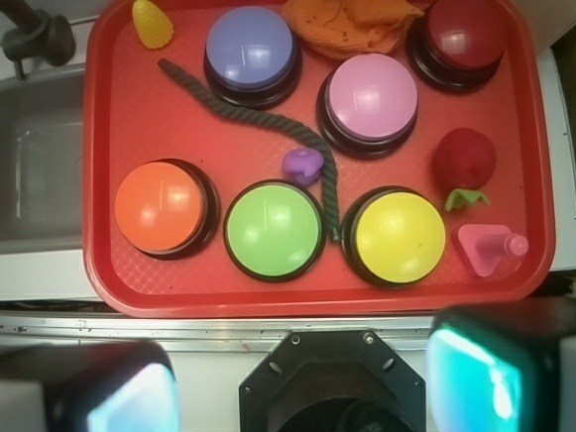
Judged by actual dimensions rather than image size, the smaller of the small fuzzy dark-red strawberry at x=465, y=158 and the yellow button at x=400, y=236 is the small fuzzy dark-red strawberry.
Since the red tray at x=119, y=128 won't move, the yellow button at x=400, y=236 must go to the left in the image to meet it.
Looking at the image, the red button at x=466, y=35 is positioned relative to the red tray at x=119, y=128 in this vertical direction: up.
